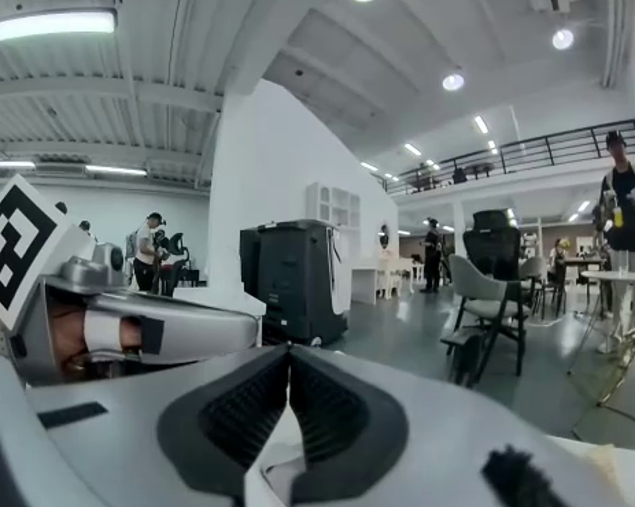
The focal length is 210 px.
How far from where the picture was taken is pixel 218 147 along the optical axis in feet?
5.022

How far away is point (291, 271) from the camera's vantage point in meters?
1.490

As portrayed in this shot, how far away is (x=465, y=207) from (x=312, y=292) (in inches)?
219.51

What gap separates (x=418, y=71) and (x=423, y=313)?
604.7 centimetres

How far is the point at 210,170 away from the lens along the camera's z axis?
320.7 centimetres

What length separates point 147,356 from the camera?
0.088 meters

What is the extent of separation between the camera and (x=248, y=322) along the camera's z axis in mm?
131

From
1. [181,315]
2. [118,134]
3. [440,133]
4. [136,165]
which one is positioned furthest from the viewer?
[440,133]

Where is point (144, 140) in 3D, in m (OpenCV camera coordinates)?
(-2.688, -1.792, 2.335)

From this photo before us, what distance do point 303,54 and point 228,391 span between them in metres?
6.022

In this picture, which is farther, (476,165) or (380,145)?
(380,145)

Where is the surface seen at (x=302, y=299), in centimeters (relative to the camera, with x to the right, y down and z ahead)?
(-10.4, 32.7, 144.4)

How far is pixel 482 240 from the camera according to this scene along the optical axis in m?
1.455

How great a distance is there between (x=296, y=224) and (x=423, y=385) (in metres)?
1.431

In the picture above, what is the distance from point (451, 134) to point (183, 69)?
7145 mm

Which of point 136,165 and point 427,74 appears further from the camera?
point 427,74

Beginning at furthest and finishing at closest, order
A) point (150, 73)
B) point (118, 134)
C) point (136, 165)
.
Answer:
point (136, 165), point (118, 134), point (150, 73)

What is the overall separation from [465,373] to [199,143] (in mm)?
3755

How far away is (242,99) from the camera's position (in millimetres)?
1597

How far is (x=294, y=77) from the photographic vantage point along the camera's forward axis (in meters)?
4.404

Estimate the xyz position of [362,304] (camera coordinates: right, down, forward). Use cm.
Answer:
(69.4, 78.2, 310.2)

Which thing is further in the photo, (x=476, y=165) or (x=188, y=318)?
(x=476, y=165)

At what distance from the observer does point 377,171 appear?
773.7 centimetres
